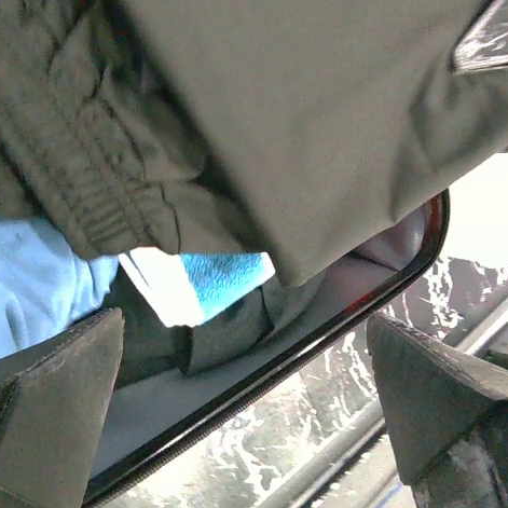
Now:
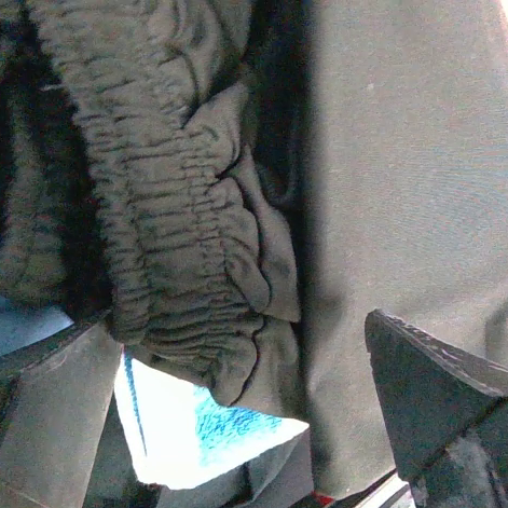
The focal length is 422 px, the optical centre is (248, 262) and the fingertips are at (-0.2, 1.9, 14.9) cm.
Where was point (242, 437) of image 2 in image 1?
[230, 278]
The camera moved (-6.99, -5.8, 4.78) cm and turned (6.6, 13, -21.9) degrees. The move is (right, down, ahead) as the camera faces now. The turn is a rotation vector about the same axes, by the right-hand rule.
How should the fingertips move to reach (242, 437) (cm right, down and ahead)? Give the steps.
In image 1: (230, 278)
Lens distortion: small
With the camera's turn undone = (230, 278) rotated by (-6.6, -13, 21.9) degrees = (119, 301)
Parallax in y = 301 − 437 = -136 px
Pixels from centre = 301 − 262 = 39 px
Depth = (focal length × move down − pixels from centre × move ahead) ÷ parallax = (422 × (-5.8) − 39 × 4.78) ÷ (-136) = (-2447.6 − 186.42) ÷ (-136) = -2634.02 ÷ (-136) = 19.4 cm
Right of the camera = (x − centre x) × depth ÷ focal length = (242 − 248) × 19.4 ÷ 422 = -0.3 cm
Down from the camera = (y − centre y) × depth ÷ focal length = (437 − 262) × 19.4 ÷ 422 = 8.0 cm
Offset = (right, down, depth) − fingertips = (-0.3, 8.0, 19.4) − (-0.2, 1.9, 14.9) = (-0.1, 6.1, 4.5) cm
Between the fingers? no
